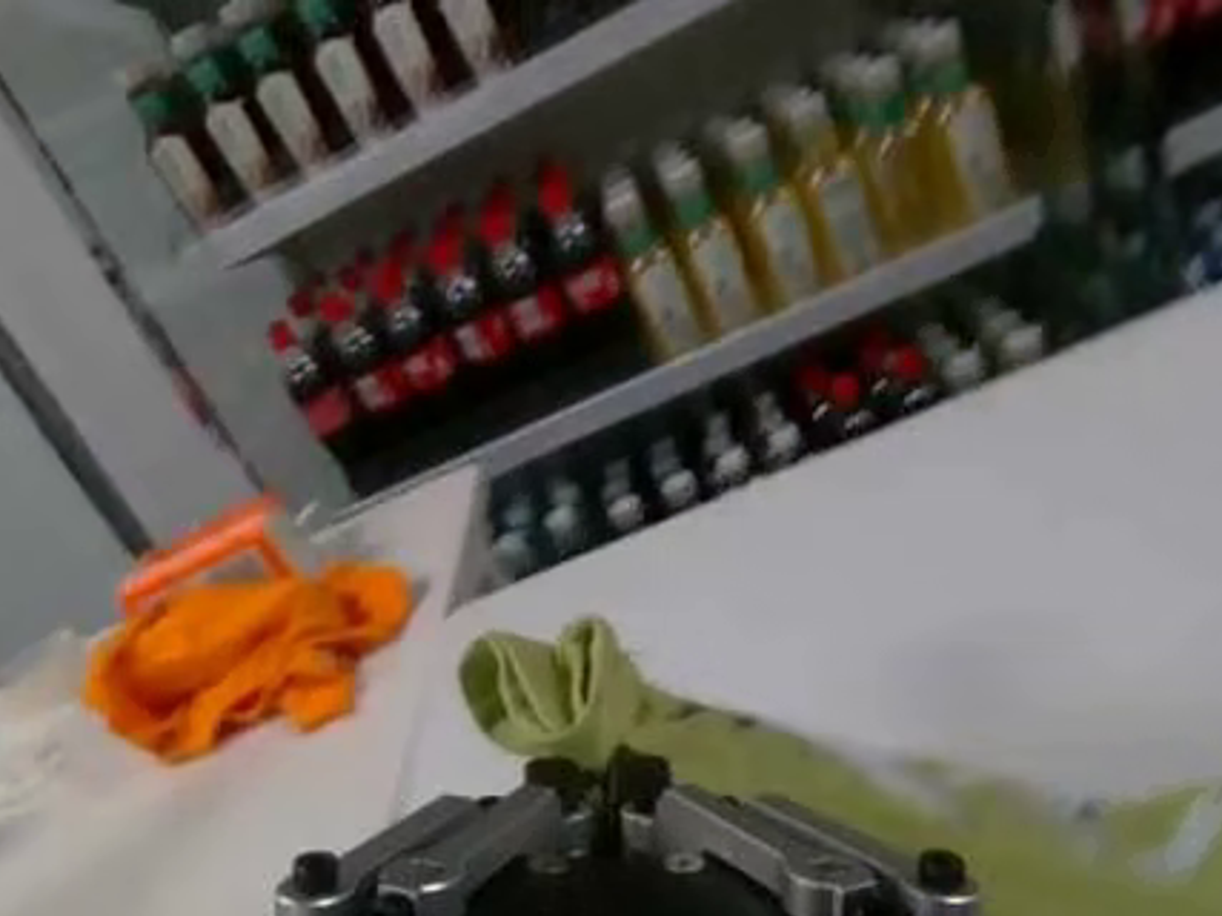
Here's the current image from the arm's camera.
[INFO] length of the fabric at (x=236, y=654): 24 centimeters.
[INFO] lens-to-fabric at (x=236, y=654) distance: 70 centimeters.
